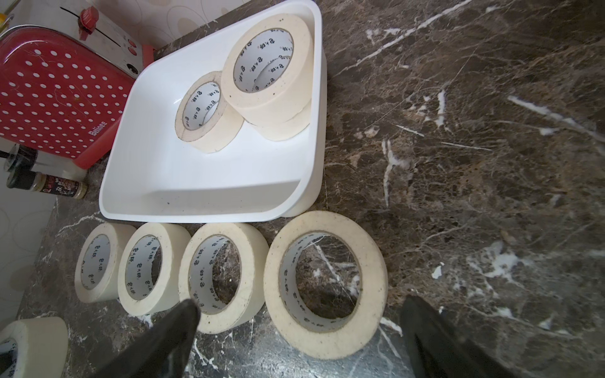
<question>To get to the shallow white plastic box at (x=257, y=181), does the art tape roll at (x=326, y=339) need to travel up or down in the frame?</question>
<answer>up</answer>
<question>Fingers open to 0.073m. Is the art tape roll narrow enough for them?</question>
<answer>no</answer>
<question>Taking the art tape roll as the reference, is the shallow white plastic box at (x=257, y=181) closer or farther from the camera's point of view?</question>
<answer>farther</answer>
